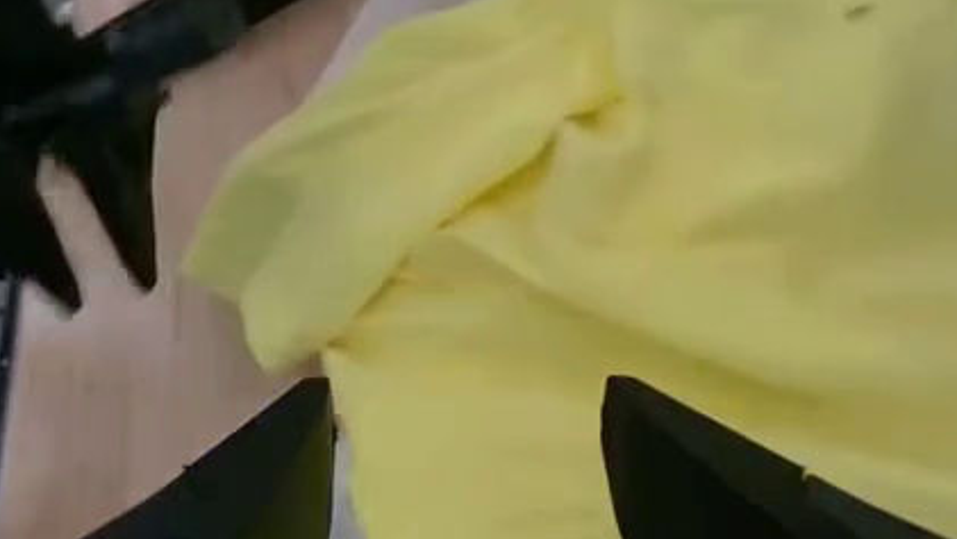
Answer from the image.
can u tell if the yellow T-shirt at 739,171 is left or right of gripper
From what I can see, right.
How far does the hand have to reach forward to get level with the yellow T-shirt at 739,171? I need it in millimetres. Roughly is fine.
184 mm forward.
